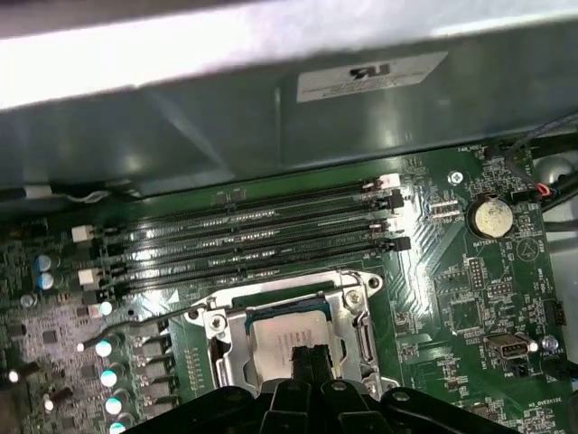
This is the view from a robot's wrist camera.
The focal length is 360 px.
The picture puts the spot at pixel (468, 231) at a depth of 7.5 inches.
The direct distance between the spot at pixel (263, 58) and the spot at pixel (219, 371) works out to 6.3 inches.
Of the pair the spot at pixel (146, 209) and the spot at pixel (220, 61), the one farther out is the spot at pixel (146, 209).
Along the camera's viewing axis, the spot at pixel (263, 58) is 2.5 inches out.
As the crow flies, the spot at pixel (468, 231) to the spot at pixel (220, 61) is 6.7 inches.
The depth of the spot at pixel (548, 356) is 7.5 inches.
Looking through the camera, the spot at pixel (219, 371) is about 7.1 inches away.
